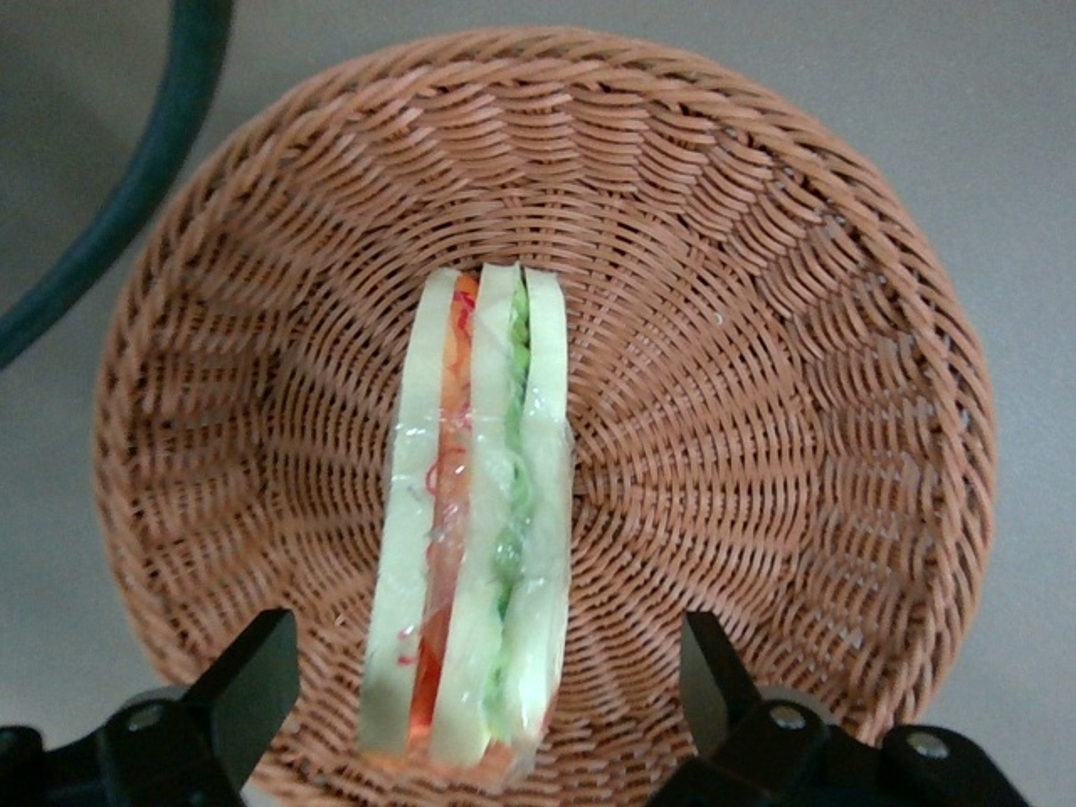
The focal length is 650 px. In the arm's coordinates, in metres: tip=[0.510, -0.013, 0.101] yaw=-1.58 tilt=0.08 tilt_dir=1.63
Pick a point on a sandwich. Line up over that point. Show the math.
Sandwich: pixel (481, 538)
Going straight down, the gripper lands at: (494, 621)
Offset right in the picture ≈ -0.003 m
Offset up in the picture ≈ 0.020 m
Picture right, in the arm's axes = (cos(yaw), sin(yaw)) = (cos(-1.58), sin(-1.58)) = (-0.009, -1.000)
Picture up, in the arm's axes = (-sin(yaw), cos(yaw)) = (1.000, -0.009)
Move = offset right × picture right + offset up × picture up = -0.003 × (-0.009, -1.000) + 0.020 × (1.000, -0.009) = (0.020, 0.003) m
New position = tip + move = (0.510, -0.013) + (0.020, 0.003) = (0.530, -0.010) m
Length of the move = √(0.020² + 0.003²) = 0.02022 m
Lined up to begin with (within 0.02 m)? 0.02022 ≥ 0.02, so no
